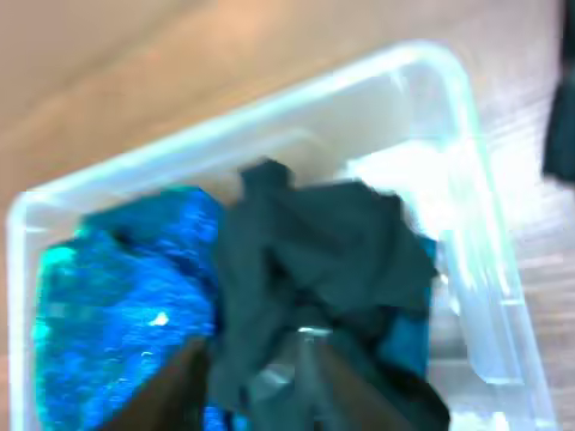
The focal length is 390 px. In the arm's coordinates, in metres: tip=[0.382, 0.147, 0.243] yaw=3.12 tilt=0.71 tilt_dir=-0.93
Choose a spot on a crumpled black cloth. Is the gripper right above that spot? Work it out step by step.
Crumpled black cloth: at (316, 263)
Where the gripper would land: (376, 298)
Error right in the picture ≈ -0.030 m
Error up in the picture ≈ 0.020 m
Picture right, in the arm's axes = (cos(yaw), sin(yaw)) = (cos(3.12), sin(3.12)) = (-1.000, 0.022)
Picture up, in the arm's axes = (-sin(yaw), cos(yaw)) = (-0.022, -1.000)
Move = error right × picture right + error up × picture up = -0.030 × (-1.000, 0.022) + 0.020 × (-0.022, -1.000) = (0.030, -0.021) m
Goal = tip + move = (0.382, 0.147) + (0.030, -0.021) = (0.412, 0.126) m
Length of the move = √(0.030² + (-0.021)²) = 0.037 m
Lined up (within 0.02 m)? 0.037 ≥ 0.02, so no
